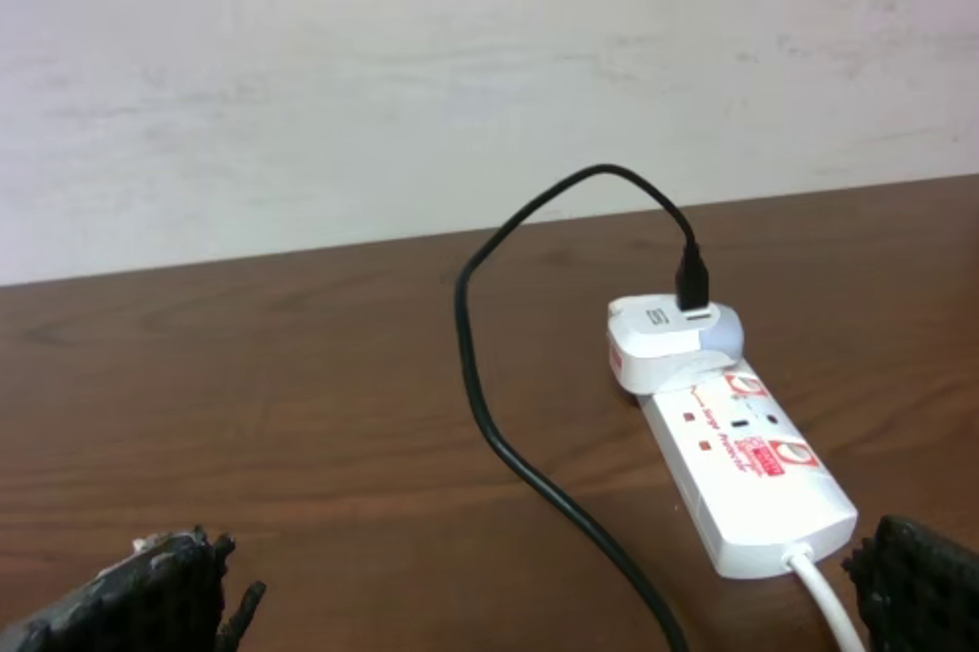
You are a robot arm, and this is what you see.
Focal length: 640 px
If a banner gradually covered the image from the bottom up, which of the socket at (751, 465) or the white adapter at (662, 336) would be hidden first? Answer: the socket
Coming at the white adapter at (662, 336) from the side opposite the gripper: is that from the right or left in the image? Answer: right
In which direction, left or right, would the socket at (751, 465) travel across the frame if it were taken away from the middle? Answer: right
